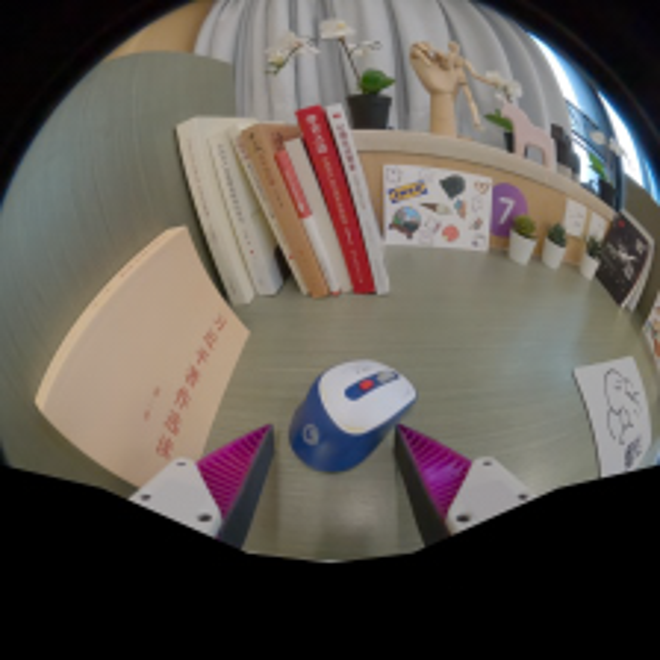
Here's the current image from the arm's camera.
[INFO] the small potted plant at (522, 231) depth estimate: 35 cm
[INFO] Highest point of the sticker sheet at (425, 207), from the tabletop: 14 cm
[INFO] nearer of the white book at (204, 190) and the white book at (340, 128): the white book at (340, 128)
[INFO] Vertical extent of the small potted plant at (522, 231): 9 cm
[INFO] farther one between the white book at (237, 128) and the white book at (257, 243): the white book at (257, 243)
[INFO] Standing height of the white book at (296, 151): 19 cm
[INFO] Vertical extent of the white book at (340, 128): 23 cm
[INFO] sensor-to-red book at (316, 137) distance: 21 cm
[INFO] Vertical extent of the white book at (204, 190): 25 cm
